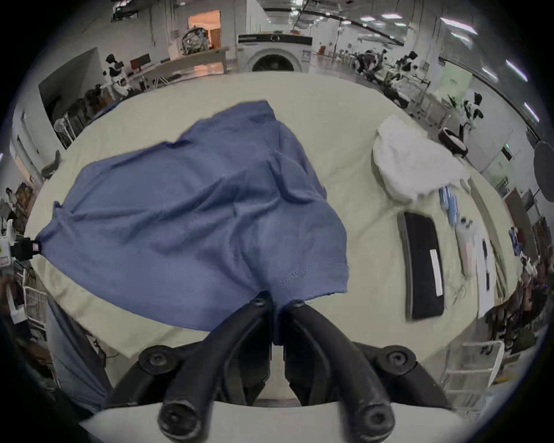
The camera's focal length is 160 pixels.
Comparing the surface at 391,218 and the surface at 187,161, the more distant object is the surface at 187,161.
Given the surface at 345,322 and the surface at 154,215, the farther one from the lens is the surface at 154,215.
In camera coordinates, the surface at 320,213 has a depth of 16.6 cm.
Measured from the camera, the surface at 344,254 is 16.6 cm away.
